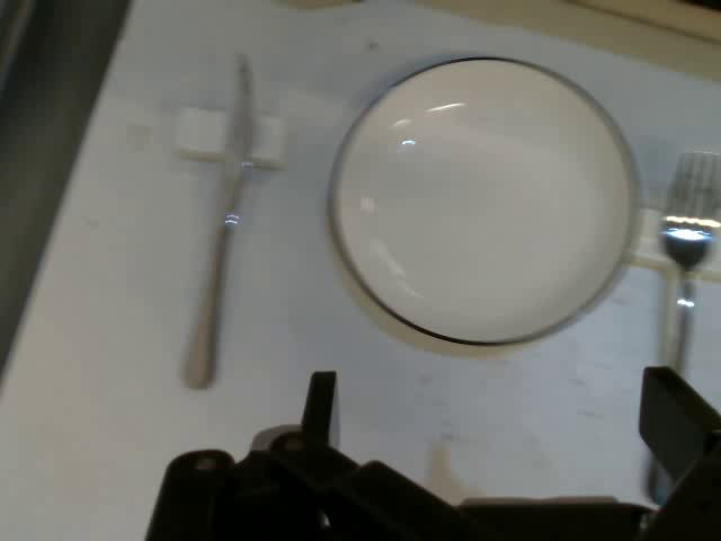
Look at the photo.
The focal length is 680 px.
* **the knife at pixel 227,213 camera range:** 47 cm
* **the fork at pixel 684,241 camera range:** 43 cm
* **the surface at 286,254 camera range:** 46 cm
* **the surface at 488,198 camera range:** 45 cm
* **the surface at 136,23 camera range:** 51 cm
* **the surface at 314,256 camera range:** 46 cm
